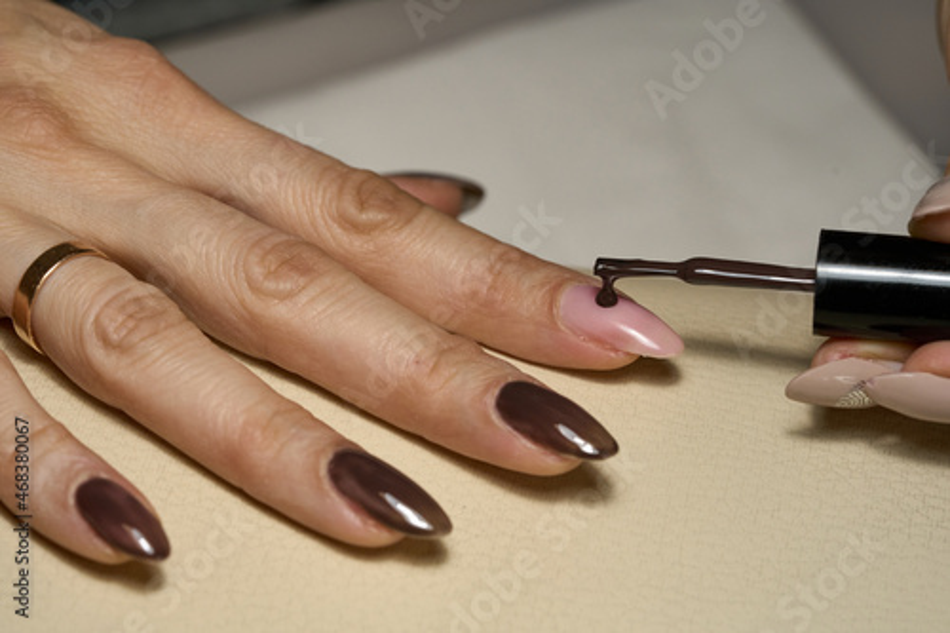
How far back from the lens is the gold ring at (x=38, y=282)? -> It's 0.247 m away.
